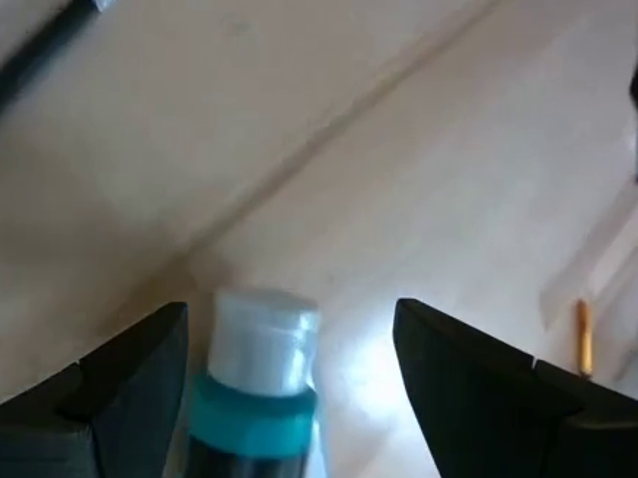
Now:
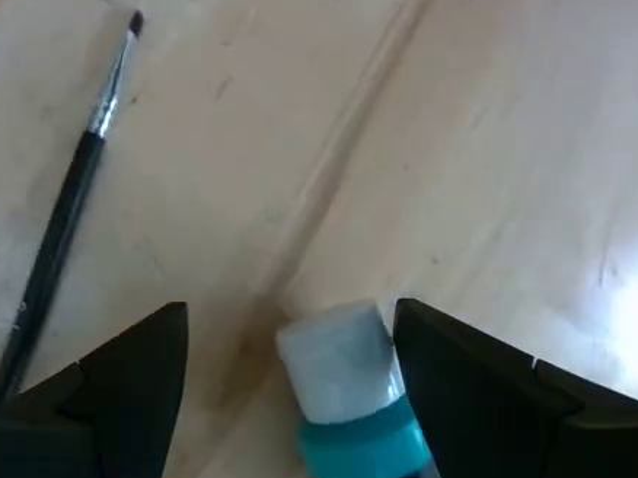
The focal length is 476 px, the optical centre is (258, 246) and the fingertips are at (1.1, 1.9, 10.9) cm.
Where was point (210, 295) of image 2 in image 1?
[133, 232]
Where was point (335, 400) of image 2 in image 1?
[245, 371]
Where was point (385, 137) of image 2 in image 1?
[346, 154]
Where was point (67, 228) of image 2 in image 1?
[9, 90]
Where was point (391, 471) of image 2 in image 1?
[259, 448]
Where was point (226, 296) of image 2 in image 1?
[148, 239]
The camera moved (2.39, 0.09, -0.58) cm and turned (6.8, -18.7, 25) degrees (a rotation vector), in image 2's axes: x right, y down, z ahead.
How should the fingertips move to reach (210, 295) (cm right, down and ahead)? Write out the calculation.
Match in image 1: (133, 232)
Lens distortion: small
Without the rotation = (133, 232) rotated by (-6.8, 18.7, -25) degrees = (304, 307)
Parallax in x = 304 - 210 = 94 px
Pixels from centre = 304 - 258 = 46 px
Depth = (focal length * move right - pixels from centre * move ahead) / parallax = (476 * 2.39 - 46 * (-0.58)) / 94 = (1137.64 - (-26.68)) / 94 = 1164.32 / 94 = 12.4 cm
Right of the camera = (x - centre x) * depth / focal length = (210 - 258) * 12.4 / 476 = -1.3 cm
Down from the camera = (y - centre y) * depth / focal length = (295 - 246) * 12.4 / 476 = 1.3 cm
From the fingertips = (right, down, depth) - fingertips = (-1.3, 1.3, 12.4) - (1.1, 1.9, 10.9) = (-2.4, -0.6, 1.5) cm
Would closing now pinch that exact spot? no
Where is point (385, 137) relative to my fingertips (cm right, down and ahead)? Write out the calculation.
Match in image 1: (346, 154)
Lens distortion: small
Without the rotation = (346, 154) rotated by (-6.8, 18.7, -25) degrees = (473, 137)
Parallax in x = 473 - 385 = 88 px
Pixels from centre = 473 - 258 = 215 px
Depth = (focal length * move right - pixels from centre * move ahead) / parallax = (476 * 2.39 - 215 * (-0.58)) / 88 = (1137.64 - (-124.7)) / 88 = 1262.34 / 88 = 14.3 cm
Right of the camera = (x - centre x) * depth / focal length = (385 - 258) * 14.3 / 476 = 3.8 cm
Down from the camera = (y - centre y) * depth / focal length = (137 - 246) * 14.3 / 476 = -3.3 cm
From the fingertips = (right, down, depth) - fingertips = (3.8, -3.3, 14.3) - (1.1, 1.9, 10.9) = (2.7, -5.2, 3.4) cm
Would closing now pinch that exact spot? no
